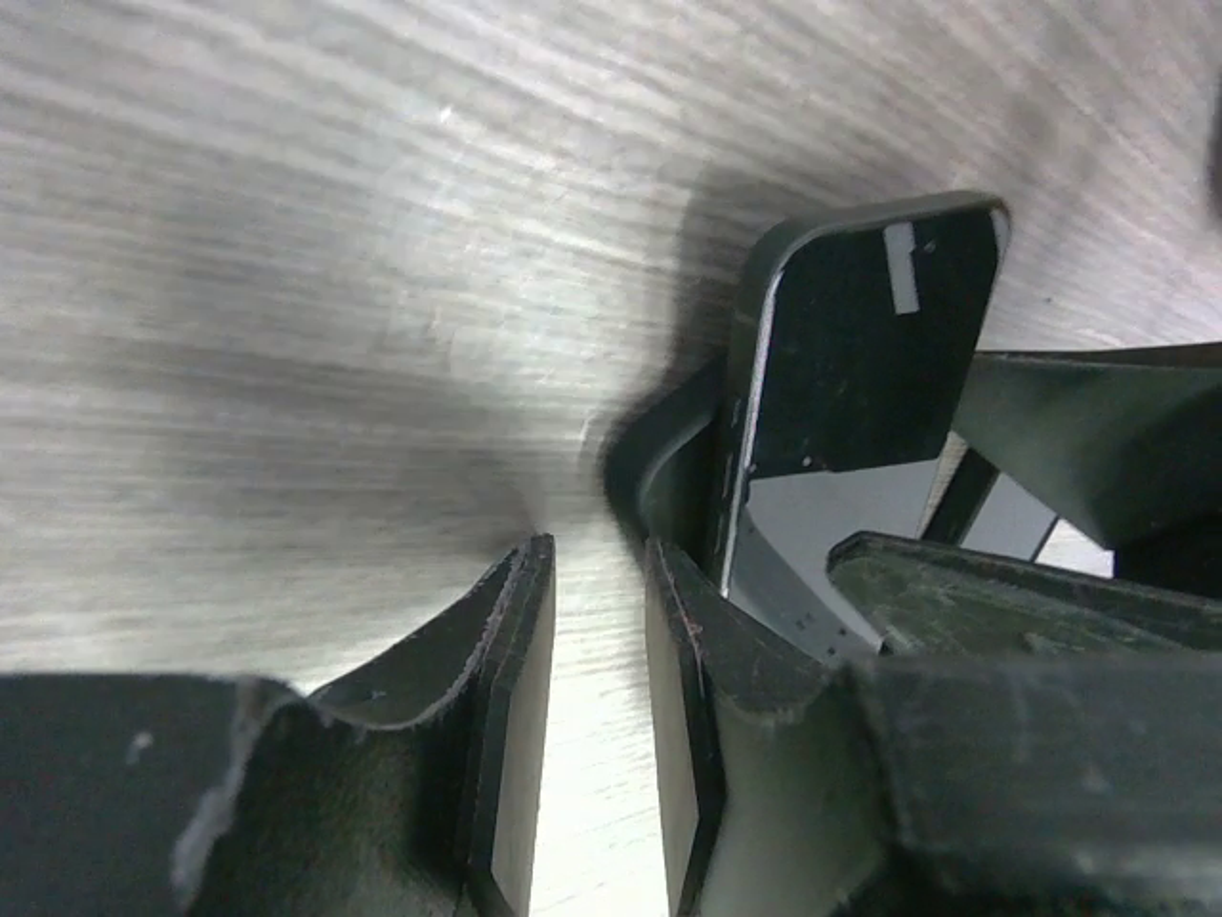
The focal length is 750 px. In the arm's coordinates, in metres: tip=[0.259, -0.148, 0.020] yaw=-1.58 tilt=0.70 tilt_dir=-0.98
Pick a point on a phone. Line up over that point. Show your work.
Phone: at (860, 310)
Going straight down, the gripper lands at: (571, 533)
Offset right in the image ≈ 0.047 m
Offset up in the image ≈ 0.046 m
Image right, in the arm's axes = (cos(yaw), sin(yaw)) = (cos(-1.58), sin(-1.58)) = (-0.009, -1.000)
Image up, in the arm's axes = (-sin(yaw), cos(yaw)) = (1.000, -0.009)
Move = offset right × image right + offset up × image up = 0.047 × (-0.009, -1.000) + 0.046 × (1.000, -0.009) = (0.046, -0.047) m
Target = tip + move = (0.259, -0.148) + (0.046, -0.047) = (0.305, -0.195) m
Distance to move = √(0.046² + (-0.047)²) = 0.066 m
Already lined up (within 0.02 m)? 0.066 ≥ 0.02, so no
